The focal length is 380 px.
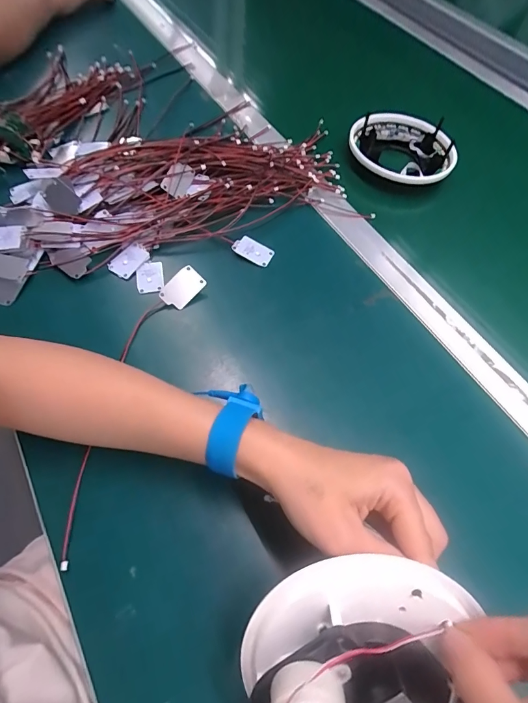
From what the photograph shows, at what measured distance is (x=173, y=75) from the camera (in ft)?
1.813

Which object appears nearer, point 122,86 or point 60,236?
point 60,236

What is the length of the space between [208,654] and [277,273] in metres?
0.304

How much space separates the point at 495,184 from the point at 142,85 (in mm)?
970

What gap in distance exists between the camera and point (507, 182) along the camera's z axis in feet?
3.343

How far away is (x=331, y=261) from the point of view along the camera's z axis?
38.9 centimetres

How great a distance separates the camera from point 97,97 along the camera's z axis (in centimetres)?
49.7

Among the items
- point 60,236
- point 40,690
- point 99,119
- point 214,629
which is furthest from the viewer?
point 99,119

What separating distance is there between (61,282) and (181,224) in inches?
5.04

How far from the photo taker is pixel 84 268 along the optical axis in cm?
35.3

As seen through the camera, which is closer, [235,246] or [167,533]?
[167,533]

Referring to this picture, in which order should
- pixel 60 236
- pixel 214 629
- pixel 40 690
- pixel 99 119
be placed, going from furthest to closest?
pixel 99 119 > pixel 60 236 > pixel 40 690 > pixel 214 629

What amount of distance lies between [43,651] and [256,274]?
0.364 meters

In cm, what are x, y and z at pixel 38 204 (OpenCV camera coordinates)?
(-22.1, -14.4, 36.9)

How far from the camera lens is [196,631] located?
0.231 m

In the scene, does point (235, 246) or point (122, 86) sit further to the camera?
point (122, 86)

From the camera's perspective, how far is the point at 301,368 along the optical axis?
1.141 feet

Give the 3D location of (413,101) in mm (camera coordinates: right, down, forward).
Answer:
(442, -741, 1114)

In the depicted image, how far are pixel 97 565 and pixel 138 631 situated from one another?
0.047m

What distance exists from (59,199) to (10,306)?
0.376 ft

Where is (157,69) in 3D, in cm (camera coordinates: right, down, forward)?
(-15.1, -40.0, 53.2)

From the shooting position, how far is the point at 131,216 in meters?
0.375

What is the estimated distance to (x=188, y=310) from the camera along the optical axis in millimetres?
350
